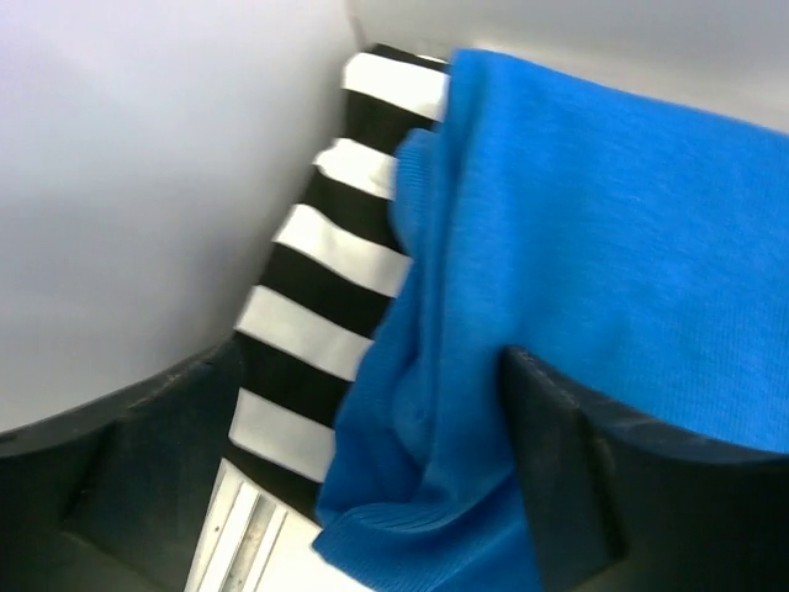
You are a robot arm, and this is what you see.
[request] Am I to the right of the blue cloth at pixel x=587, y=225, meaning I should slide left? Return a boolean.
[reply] false
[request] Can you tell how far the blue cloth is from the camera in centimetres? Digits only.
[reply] 14.8
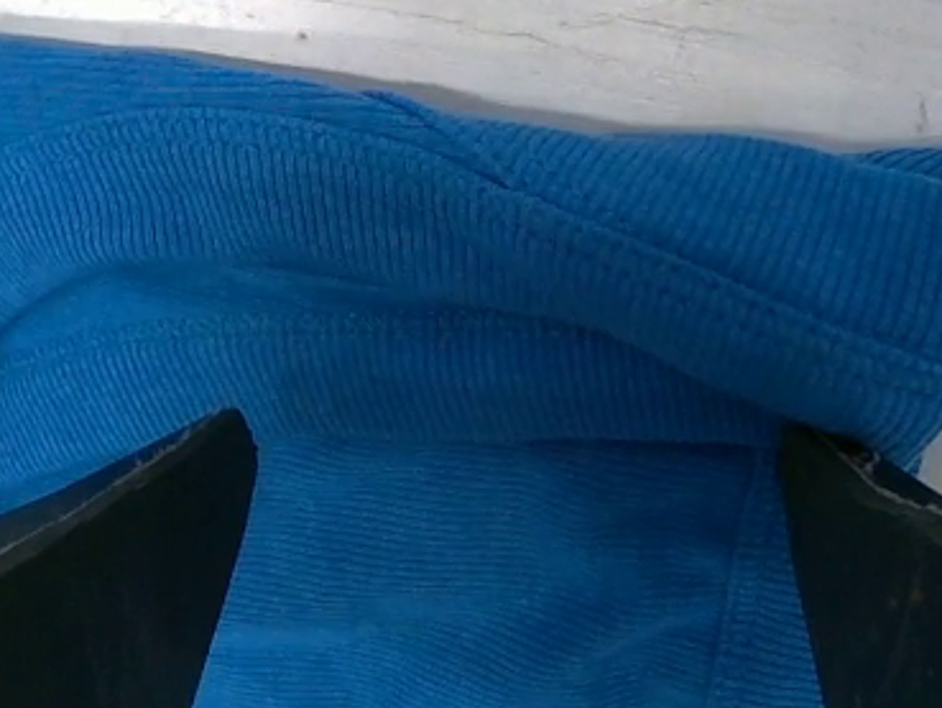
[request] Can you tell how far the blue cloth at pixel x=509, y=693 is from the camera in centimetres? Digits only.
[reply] 18.0
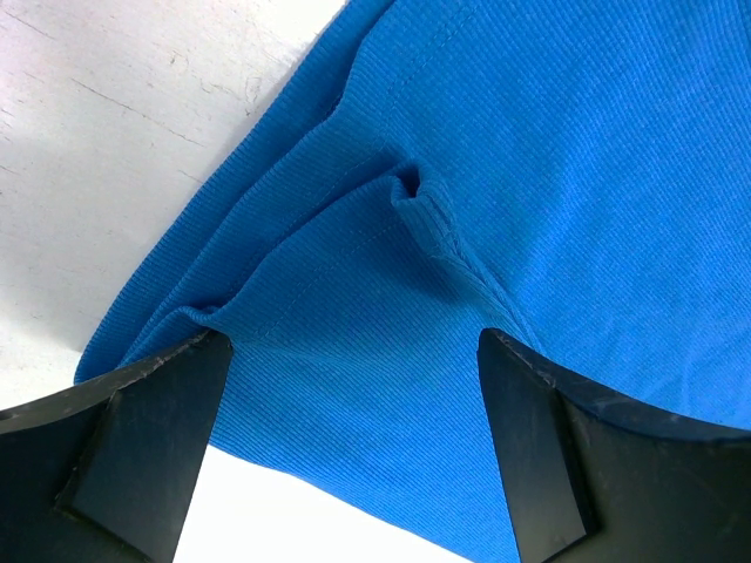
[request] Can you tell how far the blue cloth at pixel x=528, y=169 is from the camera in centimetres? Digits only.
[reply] 14.4
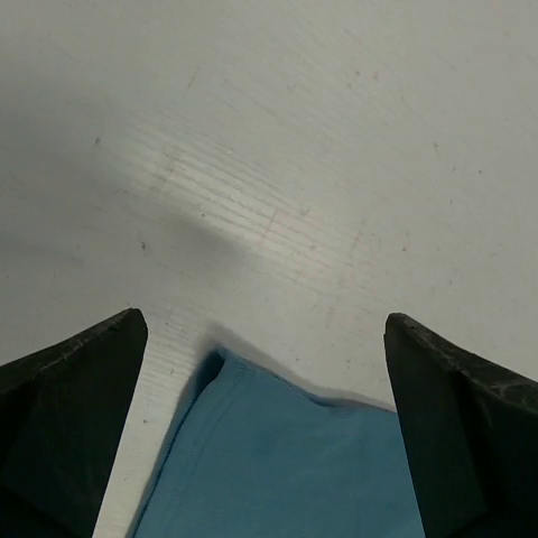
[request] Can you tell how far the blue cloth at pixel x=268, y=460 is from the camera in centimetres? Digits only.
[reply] 25.3
